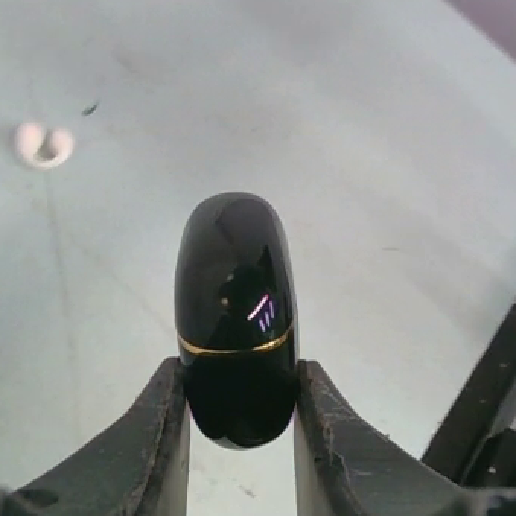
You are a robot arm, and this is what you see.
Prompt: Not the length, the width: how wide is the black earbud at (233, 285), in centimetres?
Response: Something like 2.2 cm.

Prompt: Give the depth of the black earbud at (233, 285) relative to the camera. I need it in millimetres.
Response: About 119 mm.

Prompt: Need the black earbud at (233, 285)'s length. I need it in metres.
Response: It's 0.051 m long.

